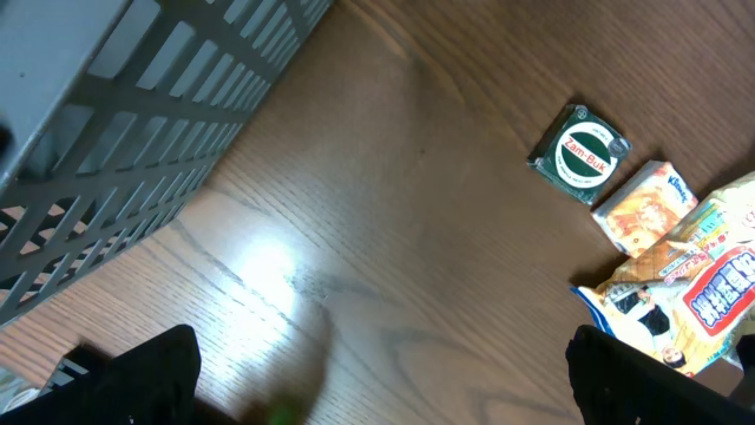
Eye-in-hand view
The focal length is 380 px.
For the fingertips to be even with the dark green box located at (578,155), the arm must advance 24.6 cm.
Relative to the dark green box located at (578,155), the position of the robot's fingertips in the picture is lower.
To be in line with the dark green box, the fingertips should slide 17.0 cm right.
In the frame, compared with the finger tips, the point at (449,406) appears lower.
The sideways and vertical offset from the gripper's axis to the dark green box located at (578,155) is 17.0 cm right and 2.7 cm down.
